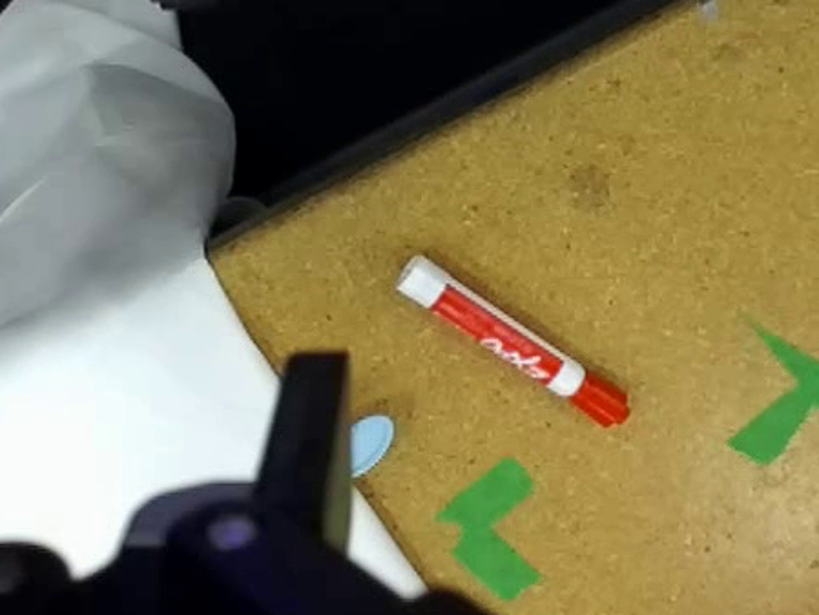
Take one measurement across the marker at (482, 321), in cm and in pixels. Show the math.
Actual size: about 11.8 cm
Endpoints: (404, 270), (626, 416)
Size in pixels = sqrt((626 - 404)^2 + (416 - 270)^2) = 266 px
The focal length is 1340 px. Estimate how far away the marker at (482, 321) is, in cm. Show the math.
Depth = focal length * actual size / size in pixels = 1340 * 11.8 / 266 = 59.4 cm
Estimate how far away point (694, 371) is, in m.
0.604
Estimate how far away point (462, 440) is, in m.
0.608
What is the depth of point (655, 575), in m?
0.633
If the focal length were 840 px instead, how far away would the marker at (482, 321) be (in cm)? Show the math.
Depth = focal length * actual size / size in pixels = 840 * 11.8 / 266 = 37.3 cm
